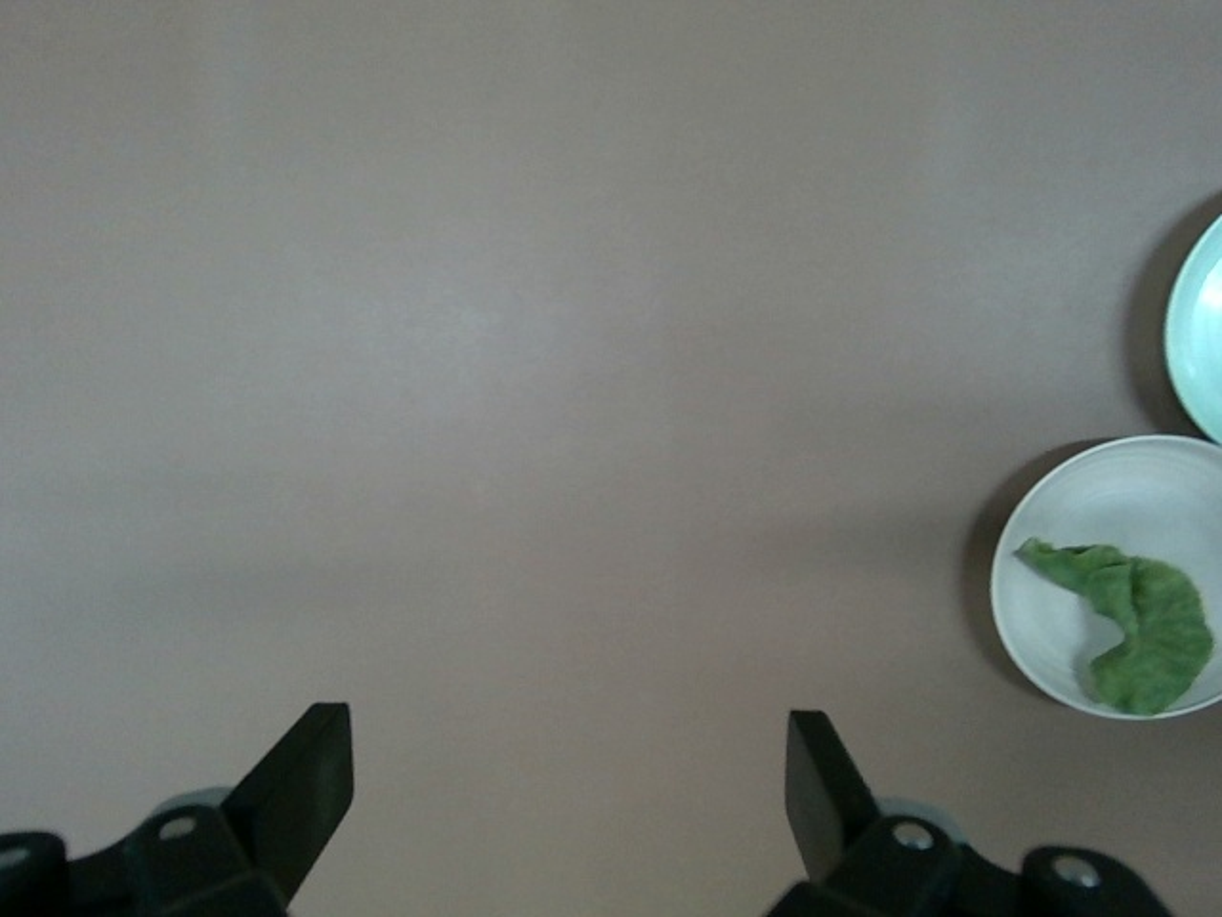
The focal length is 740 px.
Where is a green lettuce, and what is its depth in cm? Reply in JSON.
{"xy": [1142, 593], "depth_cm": 50.2}
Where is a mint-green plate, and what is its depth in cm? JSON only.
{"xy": [1194, 314], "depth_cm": 48.3}
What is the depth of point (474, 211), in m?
0.537
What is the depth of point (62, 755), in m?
0.635
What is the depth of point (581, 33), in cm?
51.3
